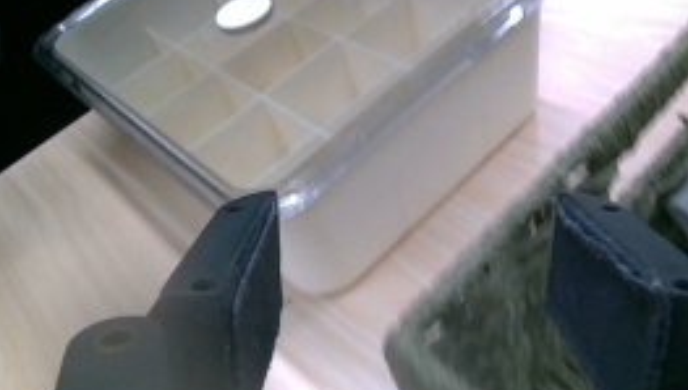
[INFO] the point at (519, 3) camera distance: 27.7 cm
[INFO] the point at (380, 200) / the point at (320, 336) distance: 7.2 cm
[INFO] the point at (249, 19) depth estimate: 32.9 cm
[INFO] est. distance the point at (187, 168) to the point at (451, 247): 13.4 cm
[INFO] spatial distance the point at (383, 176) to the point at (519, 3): 11.2 cm
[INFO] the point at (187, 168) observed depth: 25.6 cm
